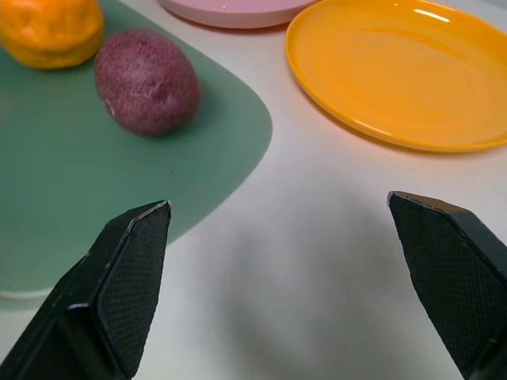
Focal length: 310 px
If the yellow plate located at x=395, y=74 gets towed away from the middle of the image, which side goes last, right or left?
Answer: Left.
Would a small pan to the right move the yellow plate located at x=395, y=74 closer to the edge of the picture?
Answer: No.
